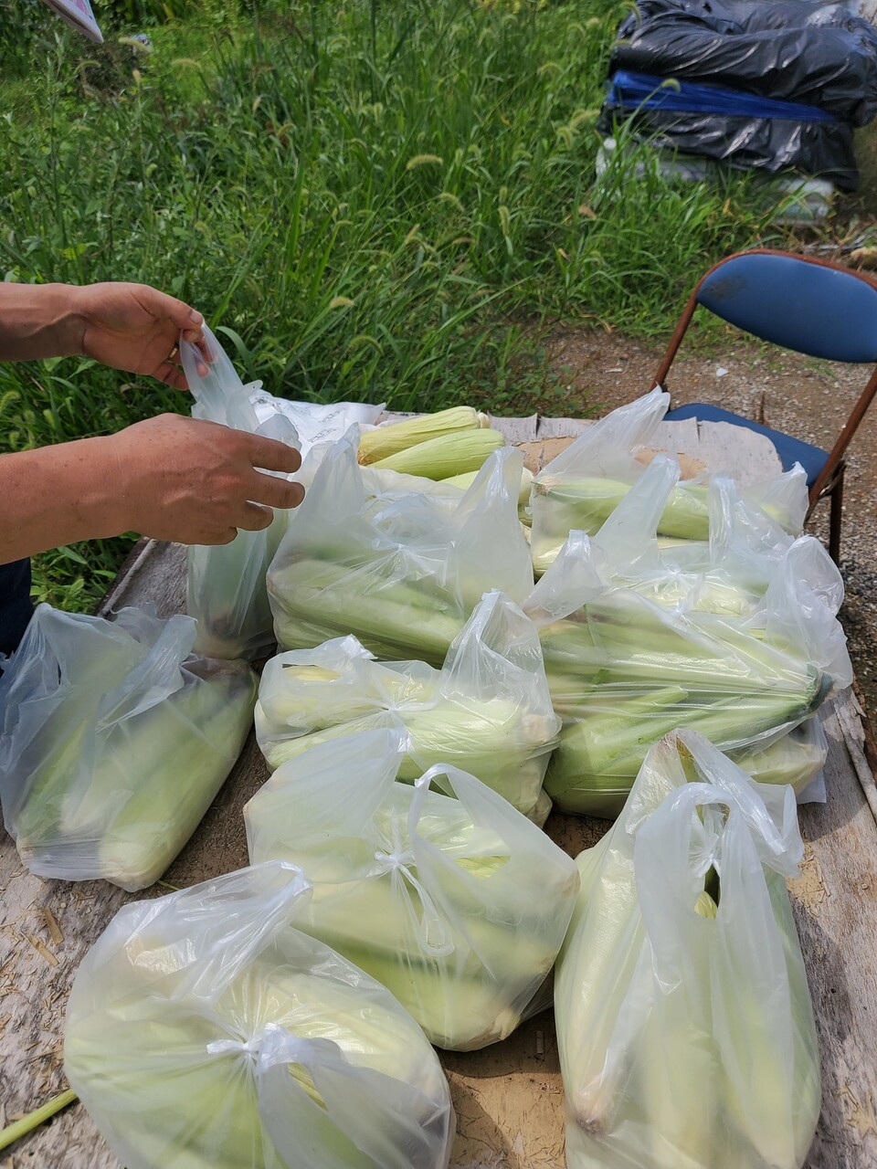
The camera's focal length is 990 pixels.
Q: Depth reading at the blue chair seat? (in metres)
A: 1.89 metres
